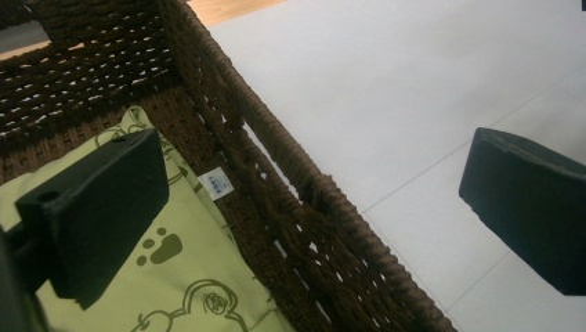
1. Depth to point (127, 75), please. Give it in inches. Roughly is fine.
Approximately 11 inches
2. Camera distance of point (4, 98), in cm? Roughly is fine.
Approximately 25 centimetres
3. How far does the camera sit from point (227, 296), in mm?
Approximately 183 millimetres
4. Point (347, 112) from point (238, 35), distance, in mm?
Approximately 172 millimetres
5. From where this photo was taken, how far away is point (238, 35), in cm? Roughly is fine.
Approximately 37 centimetres
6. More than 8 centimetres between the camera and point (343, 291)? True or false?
True
